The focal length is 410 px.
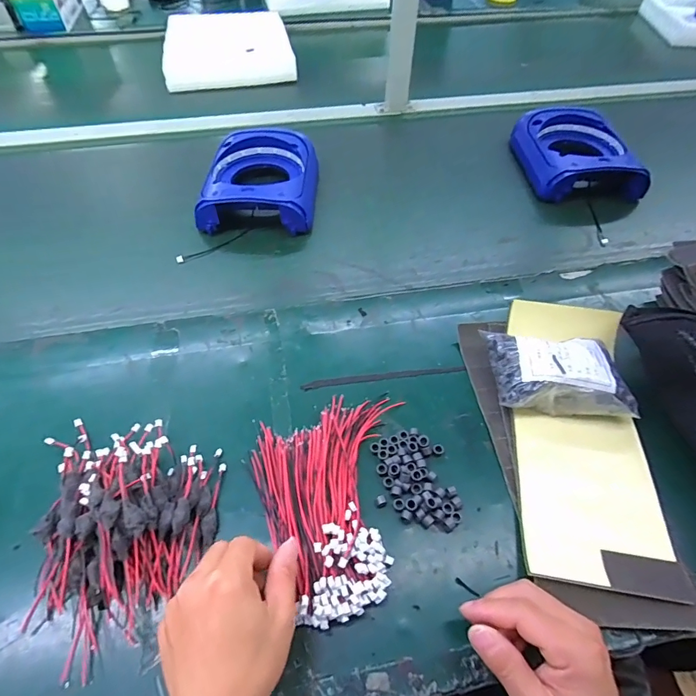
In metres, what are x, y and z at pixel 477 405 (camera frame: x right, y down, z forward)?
(0.138, 0.061, 0.441)

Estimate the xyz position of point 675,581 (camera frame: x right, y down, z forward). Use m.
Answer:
(0.256, 0.183, 0.324)

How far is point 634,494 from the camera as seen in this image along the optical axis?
1.214ft

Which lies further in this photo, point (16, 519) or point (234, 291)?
point (234, 291)

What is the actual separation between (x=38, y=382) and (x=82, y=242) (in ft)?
0.879

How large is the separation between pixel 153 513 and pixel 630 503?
0.414 meters

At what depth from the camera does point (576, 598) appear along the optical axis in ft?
1.066

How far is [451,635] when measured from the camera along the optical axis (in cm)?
31.6

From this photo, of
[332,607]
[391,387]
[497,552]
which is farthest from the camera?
[391,387]

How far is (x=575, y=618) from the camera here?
27.5 centimetres

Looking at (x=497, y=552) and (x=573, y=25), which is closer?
(x=497, y=552)

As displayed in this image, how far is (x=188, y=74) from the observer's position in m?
0.865

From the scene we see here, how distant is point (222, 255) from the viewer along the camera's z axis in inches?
23.81

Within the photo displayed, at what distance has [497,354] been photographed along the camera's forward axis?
439 millimetres

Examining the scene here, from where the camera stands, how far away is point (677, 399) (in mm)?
396

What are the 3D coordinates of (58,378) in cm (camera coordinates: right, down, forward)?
(-31.8, 3.4, 45.5)

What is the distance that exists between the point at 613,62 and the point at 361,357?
53.03 inches

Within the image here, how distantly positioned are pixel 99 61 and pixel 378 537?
4.455 feet

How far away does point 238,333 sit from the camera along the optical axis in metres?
0.503

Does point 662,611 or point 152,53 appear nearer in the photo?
point 662,611

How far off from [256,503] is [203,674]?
0.147 m

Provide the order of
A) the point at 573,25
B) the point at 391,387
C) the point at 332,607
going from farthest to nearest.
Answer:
1. the point at 573,25
2. the point at 391,387
3. the point at 332,607

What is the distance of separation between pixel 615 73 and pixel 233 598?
62.99 inches
